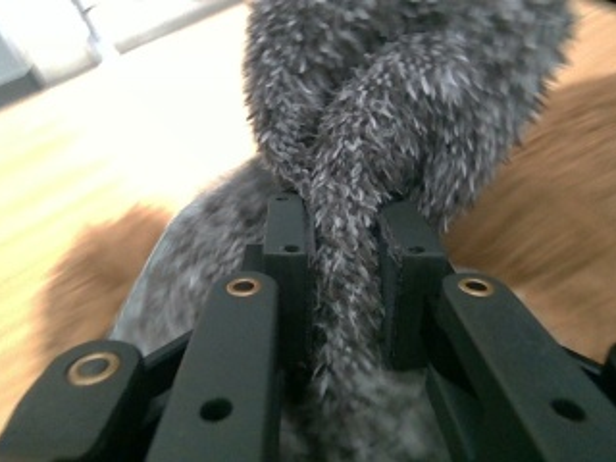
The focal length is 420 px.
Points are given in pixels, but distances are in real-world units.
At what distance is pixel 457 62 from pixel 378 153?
3.0cm

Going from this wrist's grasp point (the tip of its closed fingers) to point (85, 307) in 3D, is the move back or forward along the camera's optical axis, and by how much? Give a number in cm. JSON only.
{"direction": "forward", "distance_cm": 15.2}

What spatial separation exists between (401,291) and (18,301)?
275mm

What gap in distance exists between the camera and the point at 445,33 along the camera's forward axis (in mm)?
106

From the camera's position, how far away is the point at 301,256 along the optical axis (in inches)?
3.22

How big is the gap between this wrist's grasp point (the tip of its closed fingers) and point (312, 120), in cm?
2.8

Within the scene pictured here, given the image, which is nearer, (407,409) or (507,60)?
(407,409)

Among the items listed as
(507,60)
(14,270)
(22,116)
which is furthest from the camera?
(22,116)

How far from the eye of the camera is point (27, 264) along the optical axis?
283 mm

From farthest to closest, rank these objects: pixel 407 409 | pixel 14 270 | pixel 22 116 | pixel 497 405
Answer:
1. pixel 22 116
2. pixel 14 270
3. pixel 407 409
4. pixel 497 405

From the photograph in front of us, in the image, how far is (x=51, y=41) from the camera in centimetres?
167.5

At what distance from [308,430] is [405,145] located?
0.068 meters

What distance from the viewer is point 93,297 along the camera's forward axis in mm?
263

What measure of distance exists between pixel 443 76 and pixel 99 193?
28.9 centimetres

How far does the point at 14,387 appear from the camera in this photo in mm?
232

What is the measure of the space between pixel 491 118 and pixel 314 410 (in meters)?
0.080

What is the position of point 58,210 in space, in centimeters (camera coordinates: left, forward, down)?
(18.5, 31.0, -1.5)

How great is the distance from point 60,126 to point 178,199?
16.0 centimetres

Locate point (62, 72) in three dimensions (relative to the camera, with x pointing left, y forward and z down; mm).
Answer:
(948, 1609, -614)

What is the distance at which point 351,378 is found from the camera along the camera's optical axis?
0.276ft

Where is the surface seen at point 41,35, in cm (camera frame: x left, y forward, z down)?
(105.1, 164.1, -77.1)

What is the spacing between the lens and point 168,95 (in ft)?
1.266

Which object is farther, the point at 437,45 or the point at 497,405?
the point at 437,45

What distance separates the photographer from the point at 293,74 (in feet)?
0.375

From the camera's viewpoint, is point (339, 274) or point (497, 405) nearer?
point (497, 405)

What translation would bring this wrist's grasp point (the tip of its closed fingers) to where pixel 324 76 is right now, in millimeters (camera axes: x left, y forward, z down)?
(1, 8, -38)

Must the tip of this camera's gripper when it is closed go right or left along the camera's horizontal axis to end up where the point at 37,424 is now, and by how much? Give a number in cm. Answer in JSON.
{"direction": "left", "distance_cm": 3.8}
